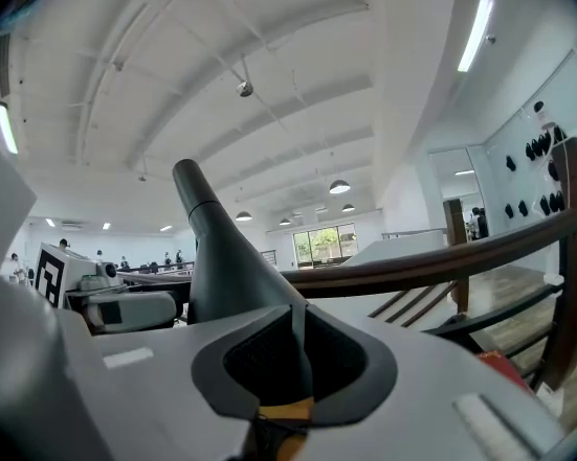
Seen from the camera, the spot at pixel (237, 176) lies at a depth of 5.124 m.
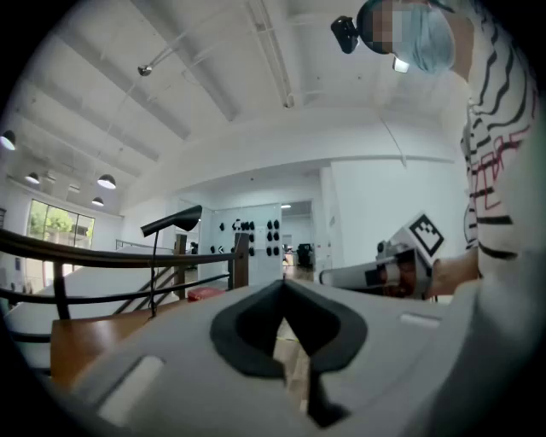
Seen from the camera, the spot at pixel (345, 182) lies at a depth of 1.479 m.
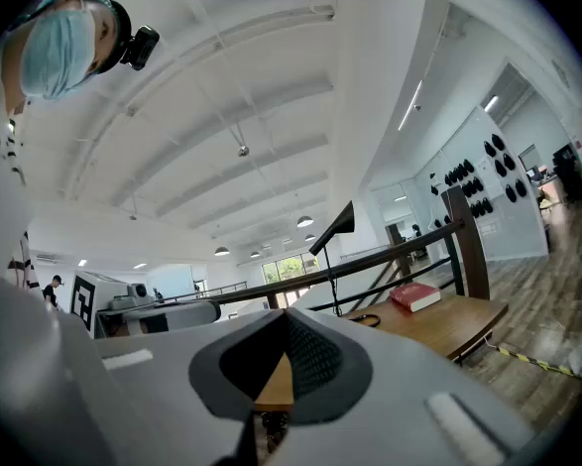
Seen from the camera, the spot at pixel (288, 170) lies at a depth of 4.196 m.
